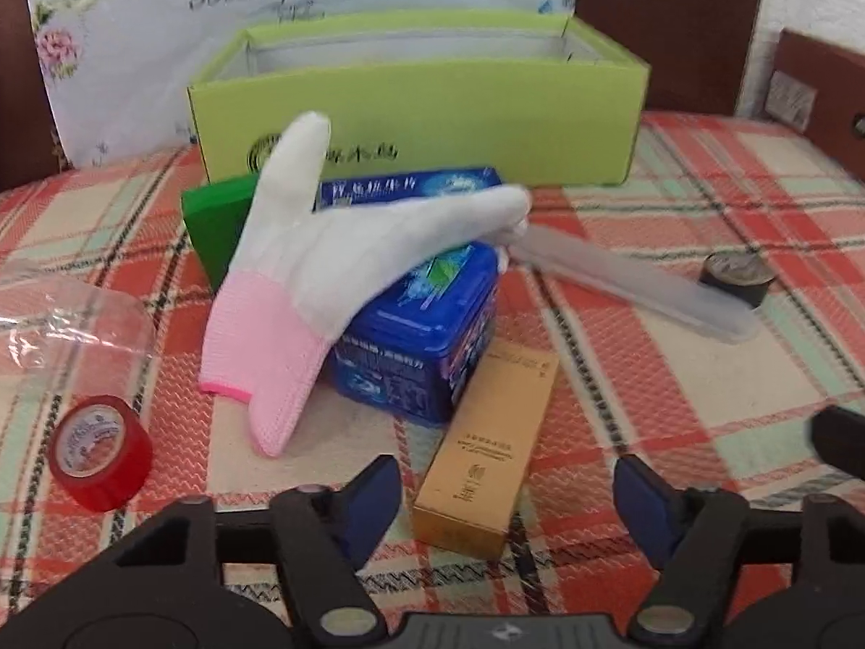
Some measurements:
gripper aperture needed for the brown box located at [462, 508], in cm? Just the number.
2.9
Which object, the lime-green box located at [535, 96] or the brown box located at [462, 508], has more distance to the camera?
lime-green box
